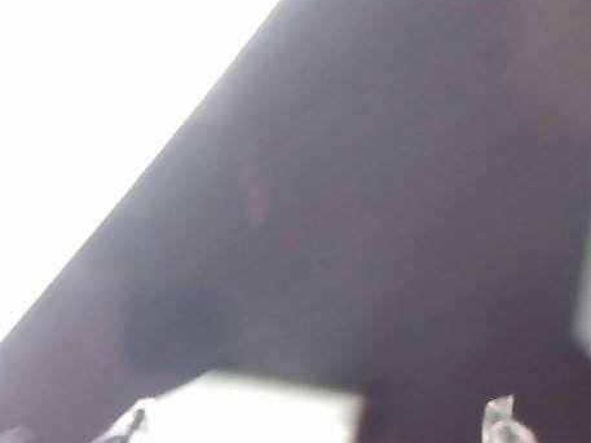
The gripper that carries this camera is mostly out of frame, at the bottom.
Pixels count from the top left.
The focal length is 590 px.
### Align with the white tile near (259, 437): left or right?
left

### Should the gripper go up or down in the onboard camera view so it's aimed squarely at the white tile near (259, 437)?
down

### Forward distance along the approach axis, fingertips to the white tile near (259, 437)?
around 45 mm

